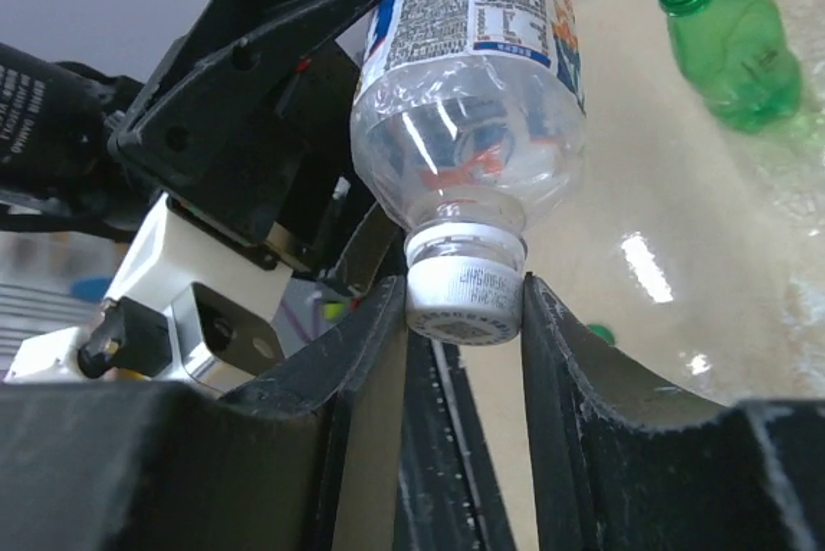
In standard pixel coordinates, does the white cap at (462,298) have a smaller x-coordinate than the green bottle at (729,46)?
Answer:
yes
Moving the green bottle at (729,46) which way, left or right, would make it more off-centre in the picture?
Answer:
right
